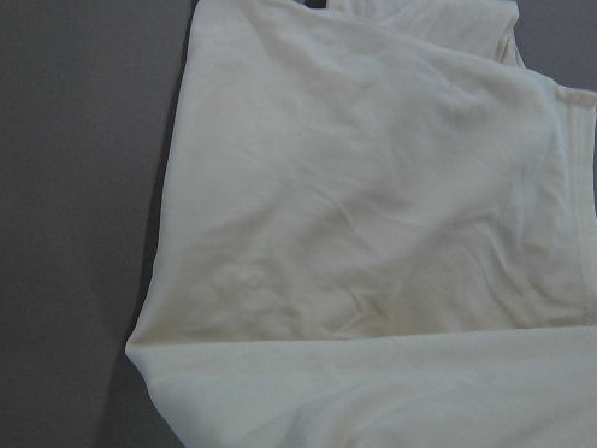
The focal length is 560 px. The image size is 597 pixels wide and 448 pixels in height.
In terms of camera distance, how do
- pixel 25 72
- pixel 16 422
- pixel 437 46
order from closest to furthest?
1. pixel 16 422
2. pixel 25 72
3. pixel 437 46

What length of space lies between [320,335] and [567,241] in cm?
19.3

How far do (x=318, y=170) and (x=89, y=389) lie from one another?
16.1cm

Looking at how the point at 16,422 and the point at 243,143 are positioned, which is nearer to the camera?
the point at 16,422

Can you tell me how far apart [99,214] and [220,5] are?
13.0 centimetres

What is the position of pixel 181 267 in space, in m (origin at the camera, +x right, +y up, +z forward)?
(-0.058, -0.022, 0.280)

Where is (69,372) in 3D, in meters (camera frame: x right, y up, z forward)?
(-0.108, -0.070, 0.266)

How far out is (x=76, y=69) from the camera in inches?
11.22

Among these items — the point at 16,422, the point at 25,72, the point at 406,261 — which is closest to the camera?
the point at 16,422

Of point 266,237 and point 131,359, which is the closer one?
point 131,359

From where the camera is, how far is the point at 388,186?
1.061ft

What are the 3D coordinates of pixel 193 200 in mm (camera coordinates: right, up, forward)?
(-54, 12, 288)

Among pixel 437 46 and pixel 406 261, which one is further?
pixel 437 46

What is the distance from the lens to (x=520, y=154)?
36.5 centimetres

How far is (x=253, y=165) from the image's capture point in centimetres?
30.0

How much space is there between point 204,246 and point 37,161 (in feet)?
0.290

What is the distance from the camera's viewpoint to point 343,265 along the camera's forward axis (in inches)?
12.10

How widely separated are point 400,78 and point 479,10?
0.282 feet

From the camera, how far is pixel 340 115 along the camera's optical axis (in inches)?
12.56

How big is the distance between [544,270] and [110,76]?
11.38 inches

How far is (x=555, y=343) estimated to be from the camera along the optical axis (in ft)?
0.856

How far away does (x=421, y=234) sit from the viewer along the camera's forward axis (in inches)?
12.90

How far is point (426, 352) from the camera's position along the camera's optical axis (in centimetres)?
25.6
